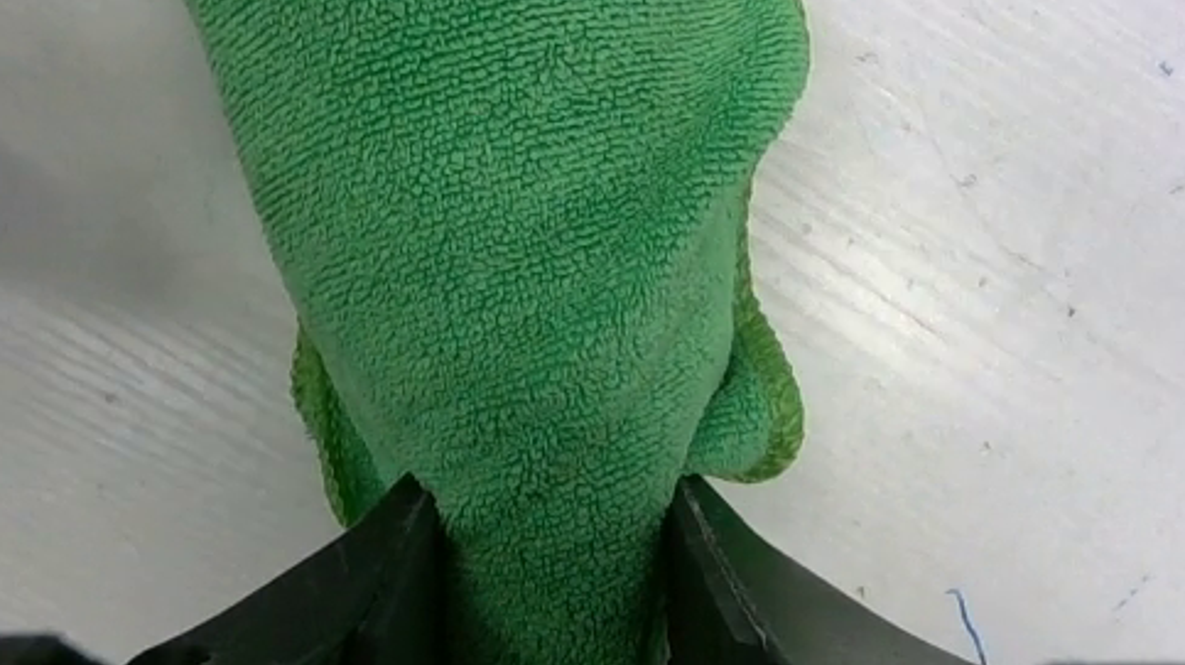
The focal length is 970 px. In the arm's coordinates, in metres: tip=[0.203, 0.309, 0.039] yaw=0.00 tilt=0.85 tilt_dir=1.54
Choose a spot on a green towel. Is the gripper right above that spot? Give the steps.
Green towel: pixel (494, 8)
Going straight down, the gripper lands at: (557, 482)
Gap right in the image ≈ -0.007 m
Gap up in the image ≈ 0.059 m
Image right, in the arm's axes = (cos(yaw), sin(yaw)) = (cos(0.00), sin(0.00)) = (1.000, 0.000)
Image up, in the arm's axes = (-sin(yaw), cos(yaw)) = (0.000, 1.000)
Move = gap right × image right + gap up × image up = -0.007 × (1.000, 0.000) + 0.059 × (0.000, 1.000) = (-0.007, 0.059) m
Target = tip + move = (0.203, 0.309) + (-0.007, 0.059) = (0.196, 0.368) m
Distance to move = √((-0.007)² + 0.059²) = 0.059 m
Lined up (within 0.02 m)? 0.059 ≥ 0.02, so no
